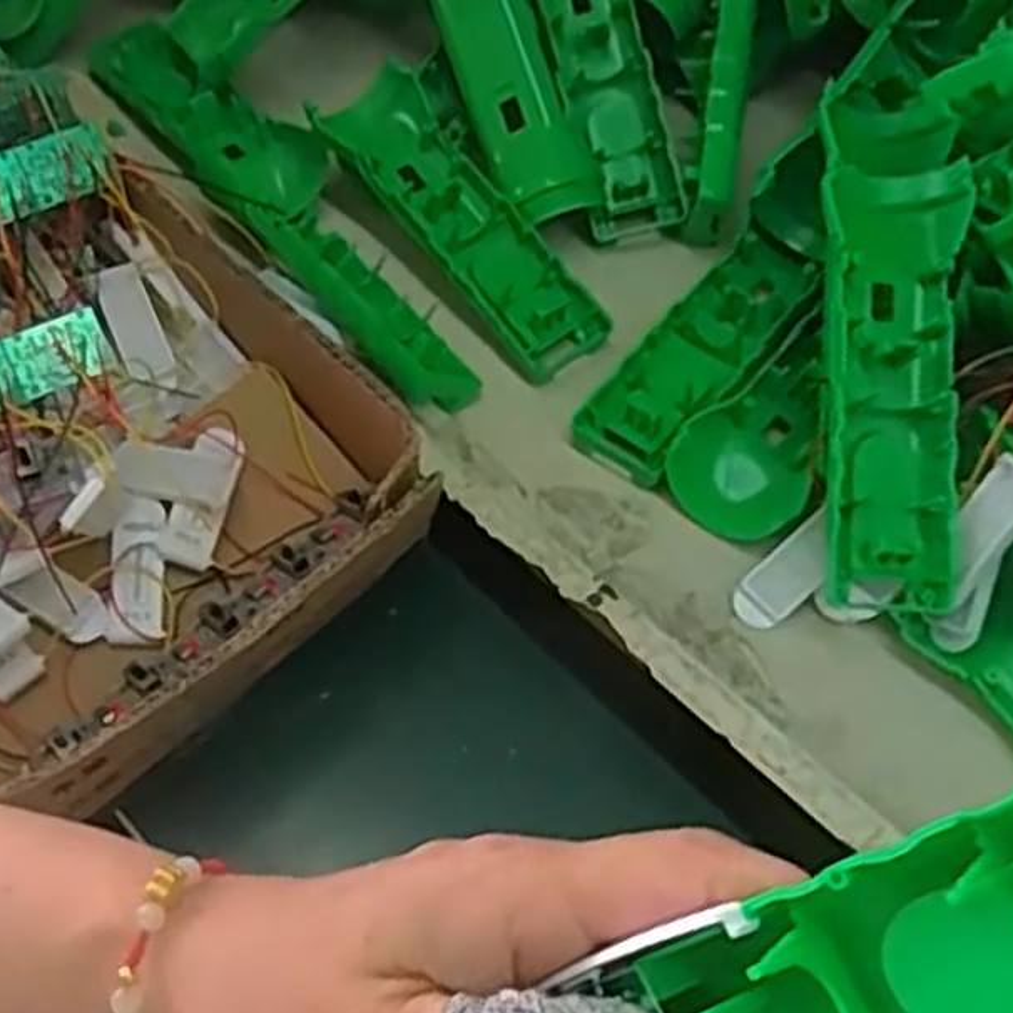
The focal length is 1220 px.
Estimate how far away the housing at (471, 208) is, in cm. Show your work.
Edge pixels: (360, 95), (569, 364)
Actual size ≈ 14.7 cm
Size in pixels = √((569 − 360)² + (364 − 95)²) = 341 px
Distance = focal length × actual size ÷ size in pixels = 1220 × 14.7 ÷ 341 = 52.6 cm
